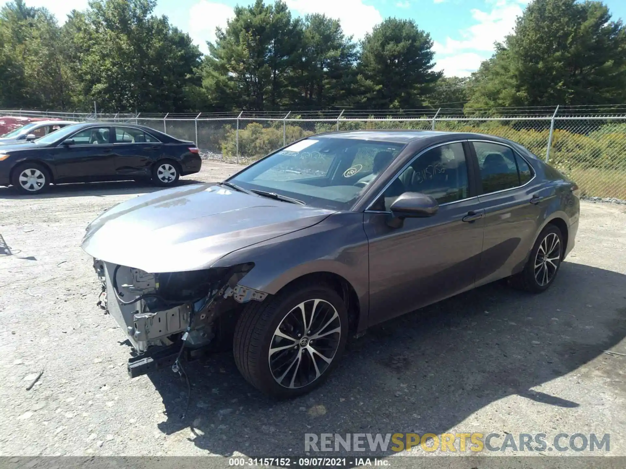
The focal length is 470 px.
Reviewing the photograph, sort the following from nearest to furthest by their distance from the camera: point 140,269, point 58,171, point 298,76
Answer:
point 140,269, point 58,171, point 298,76

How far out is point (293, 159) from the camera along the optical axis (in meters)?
4.30

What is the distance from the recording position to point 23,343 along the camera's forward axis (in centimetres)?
359

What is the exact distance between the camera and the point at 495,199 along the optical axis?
13.8 ft

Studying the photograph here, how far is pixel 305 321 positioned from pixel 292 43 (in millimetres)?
39555

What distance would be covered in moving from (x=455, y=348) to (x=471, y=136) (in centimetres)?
189

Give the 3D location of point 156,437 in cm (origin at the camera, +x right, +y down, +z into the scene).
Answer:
(-88, 115, 263)

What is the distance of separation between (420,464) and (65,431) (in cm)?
199

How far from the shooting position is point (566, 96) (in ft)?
108

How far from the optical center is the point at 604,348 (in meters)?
3.85

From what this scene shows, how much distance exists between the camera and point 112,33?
40.1m

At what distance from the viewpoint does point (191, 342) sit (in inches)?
111

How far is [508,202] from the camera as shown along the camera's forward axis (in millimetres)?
4297

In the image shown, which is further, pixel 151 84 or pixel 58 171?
pixel 151 84

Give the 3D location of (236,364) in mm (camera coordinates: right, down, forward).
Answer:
(-472, 806, 2885)

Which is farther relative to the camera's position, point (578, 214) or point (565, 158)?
point (565, 158)

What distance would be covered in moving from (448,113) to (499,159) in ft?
135

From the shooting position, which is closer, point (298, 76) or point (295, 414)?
point (295, 414)

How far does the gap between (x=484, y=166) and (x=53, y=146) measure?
897 centimetres

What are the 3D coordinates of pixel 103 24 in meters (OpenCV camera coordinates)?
(-18.71, -18.74, 41.53)

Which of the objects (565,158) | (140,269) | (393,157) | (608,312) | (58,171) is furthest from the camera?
(565,158)

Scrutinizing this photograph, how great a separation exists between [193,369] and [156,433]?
0.73 m

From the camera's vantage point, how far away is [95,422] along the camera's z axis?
272 cm
